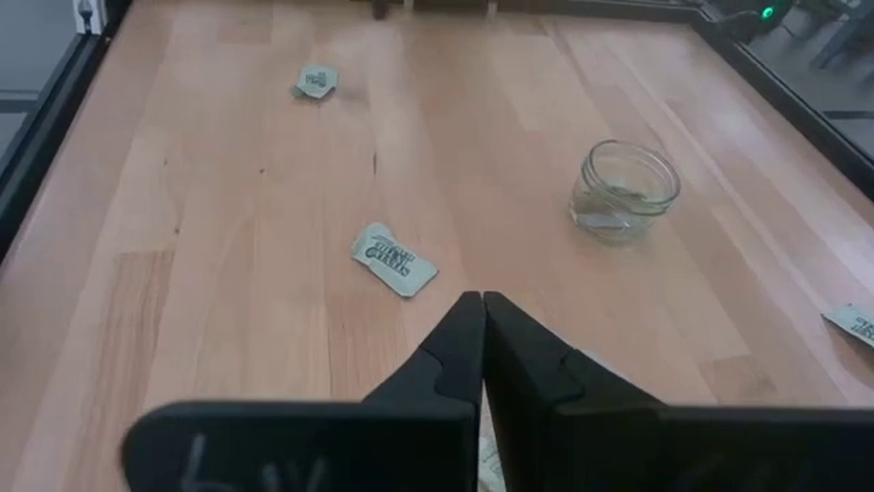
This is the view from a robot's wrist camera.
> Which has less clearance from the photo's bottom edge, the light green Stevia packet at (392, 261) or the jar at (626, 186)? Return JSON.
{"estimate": "the light green Stevia packet"}
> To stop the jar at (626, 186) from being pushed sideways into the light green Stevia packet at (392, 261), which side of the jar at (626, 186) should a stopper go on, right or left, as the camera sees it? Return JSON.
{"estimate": "left"}
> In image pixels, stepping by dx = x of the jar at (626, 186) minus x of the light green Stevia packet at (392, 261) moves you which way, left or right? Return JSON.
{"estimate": "right"}
